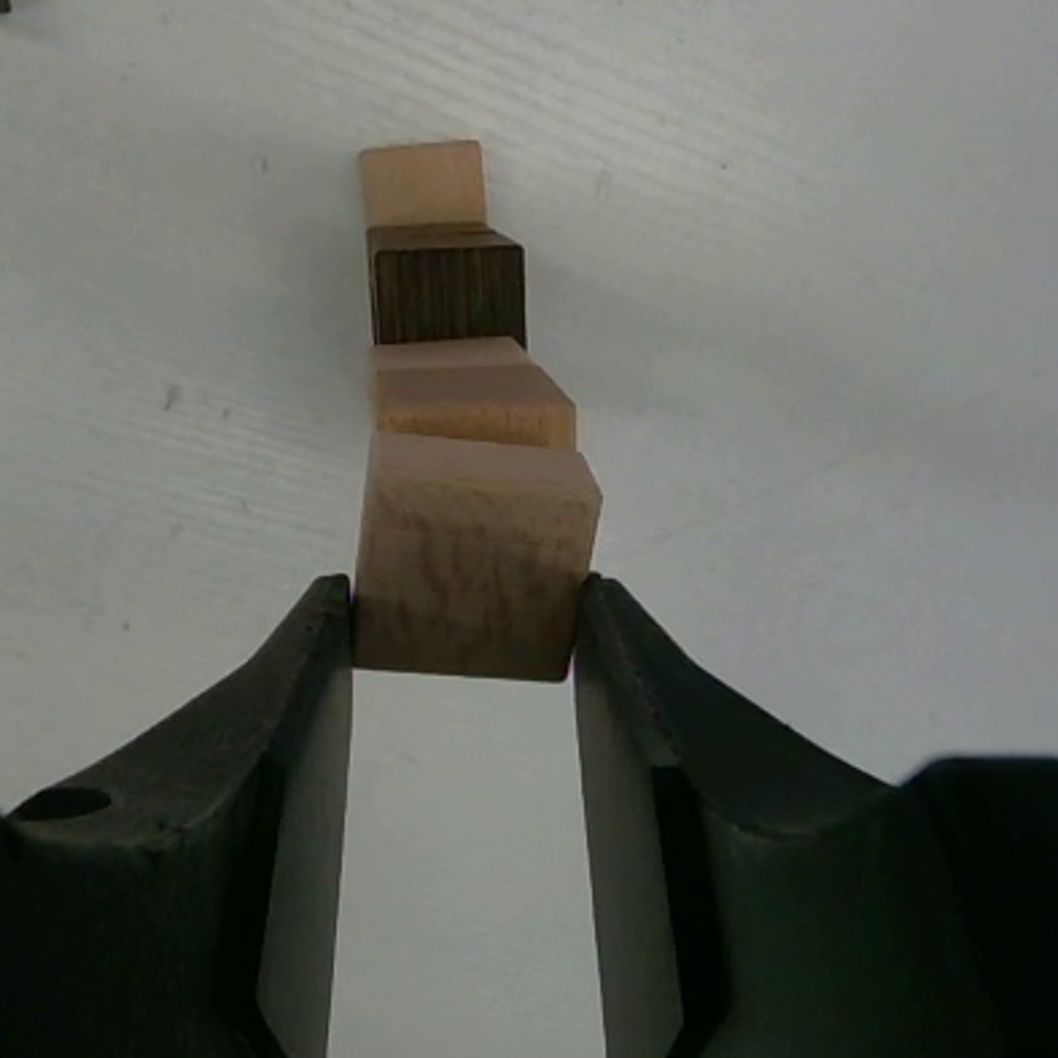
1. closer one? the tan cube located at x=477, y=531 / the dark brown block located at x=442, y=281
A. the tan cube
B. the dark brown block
A
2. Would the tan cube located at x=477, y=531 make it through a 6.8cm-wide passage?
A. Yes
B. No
A
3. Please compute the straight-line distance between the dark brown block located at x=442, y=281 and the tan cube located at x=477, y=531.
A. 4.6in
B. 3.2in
B
